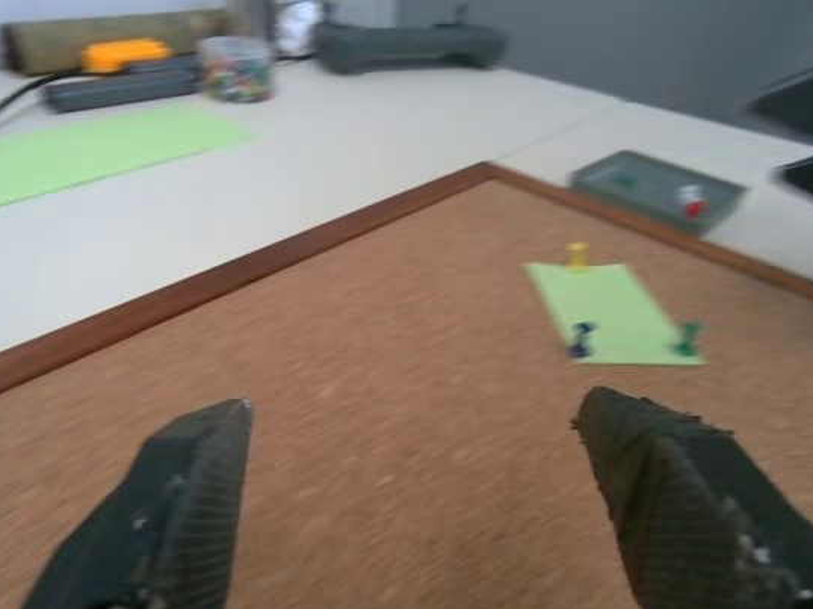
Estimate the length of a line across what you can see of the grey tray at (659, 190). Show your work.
Actual size ≈ 9.9 cm
Endpoints: (586, 166), (731, 214)
Size in pixels = √((731 - 586)² + (214 - 166)²) = 153 px
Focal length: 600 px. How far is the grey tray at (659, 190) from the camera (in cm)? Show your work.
Depth = focal length × actual size / size in pixels = 600 × 9.9 / 153 = 38.8 cm
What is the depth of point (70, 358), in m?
0.204
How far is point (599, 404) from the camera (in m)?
0.100
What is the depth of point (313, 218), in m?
0.338
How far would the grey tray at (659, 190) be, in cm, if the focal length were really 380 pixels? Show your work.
Depth = focal length × actual size / size in pixels = 380 × 9.9 / 153 = 24.6 cm
